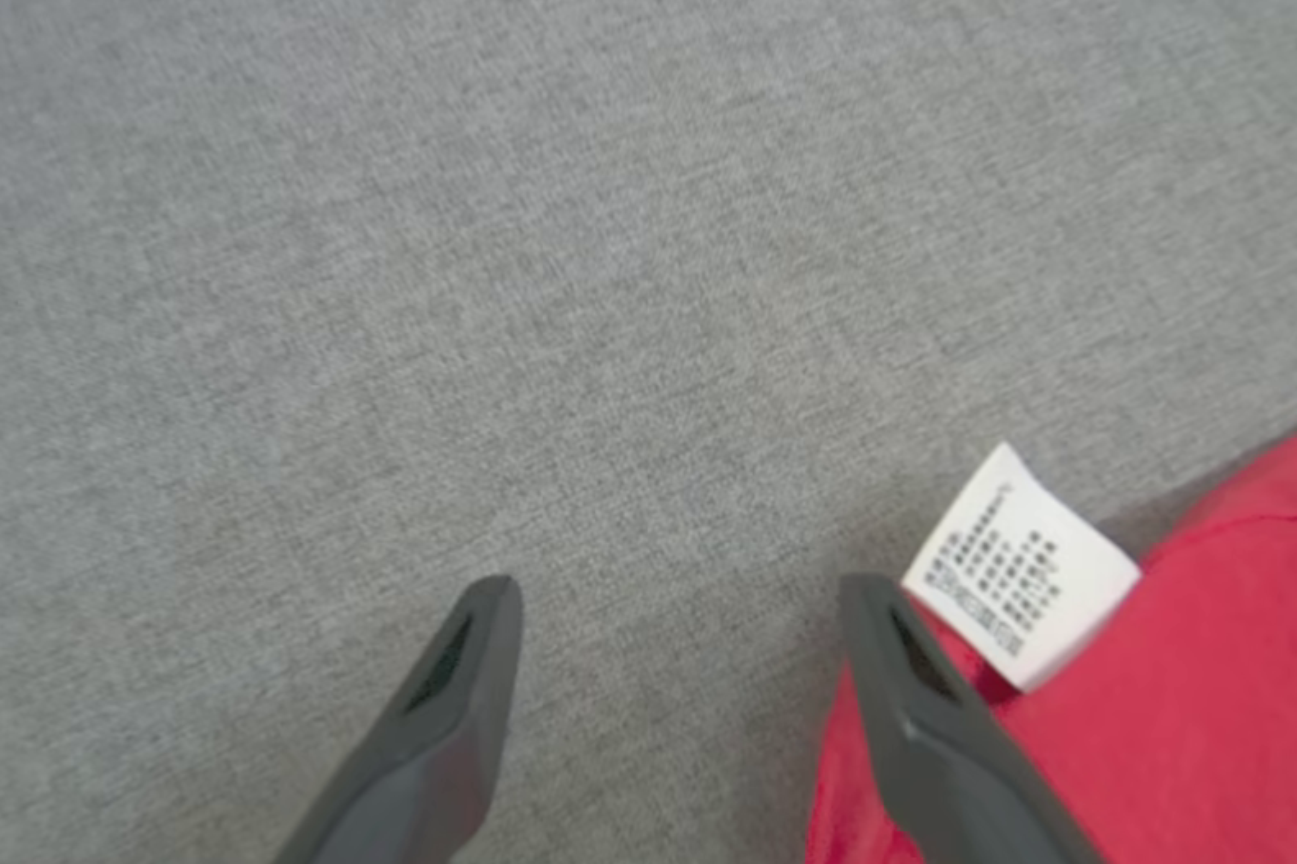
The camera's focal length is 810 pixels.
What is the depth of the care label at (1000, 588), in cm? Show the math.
Actual span: about 2.4 cm
Opposite edges: (959, 634), (1071, 509)
Span in pixels = sqrt((1071 - 959)^2 + (634 - 509)^2) = 168 px
Distance = focal length * actual span / span in pixels = 810 * 2.4 / 168 = 11.6 cm
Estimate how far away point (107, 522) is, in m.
0.120
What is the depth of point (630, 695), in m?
0.123
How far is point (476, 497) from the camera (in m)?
0.126
